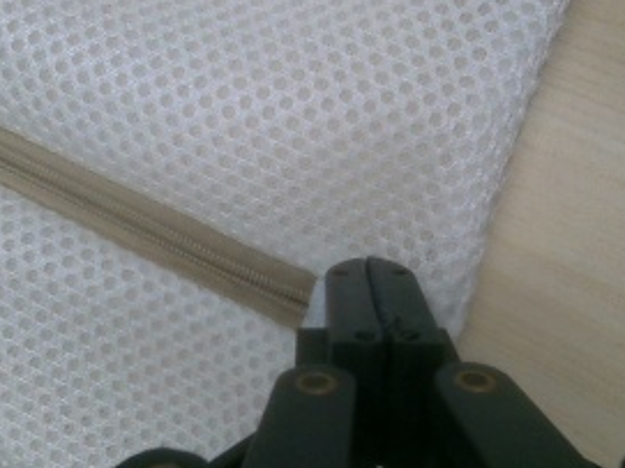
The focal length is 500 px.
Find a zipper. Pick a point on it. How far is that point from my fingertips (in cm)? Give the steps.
Where the fingertips would meet: at (359, 296), depth ~ 11.2 cm
Zipper: at (63, 187), depth ~ 11.0 cm
Forward = object depth - fingertip depth = 11.0 - 11.2 = -0.2 cm
Right of the fingertips ~ -6.5 cm
Down from the fingertips ~ -2.4 cm
Straight-line distance = sqrt(forward**2 + right**2 + down**2) = sqrt((-0.2)**2 + (-6.5)**2 + (-2.4)**2) = 6.9 cm
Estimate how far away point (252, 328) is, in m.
0.100
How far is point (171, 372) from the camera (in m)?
0.102
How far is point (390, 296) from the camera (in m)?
0.079
